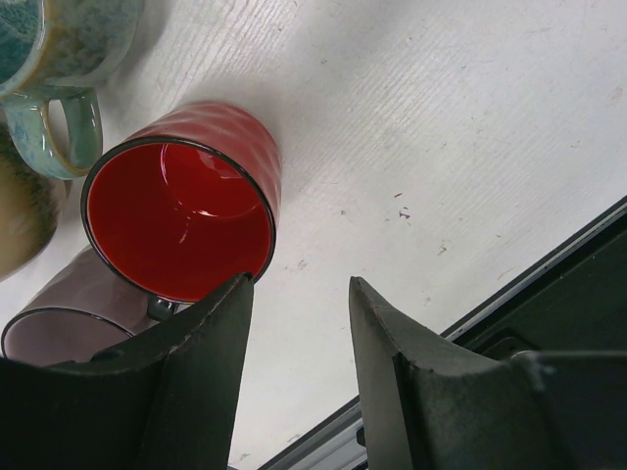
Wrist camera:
Suppose a radar at the camera lens pinged once. Would the echo off the red mug near (179, 203) arrive before the echo off the teal mug near (62, 46)?
A) no B) yes
=> A
Moving the red mug near (179, 203) and the teal mug near (62, 46) only sideways so that one eclipses the other as seen from the camera, which does the eclipsing, the teal mug near (62, 46) or the red mug near (179, 203)?
A) the red mug B) the teal mug
=> B
Turning the camera which way, left or right, would fail to move the red mug near (179, 203) toward the centre of the frame?
A) right B) left
=> A
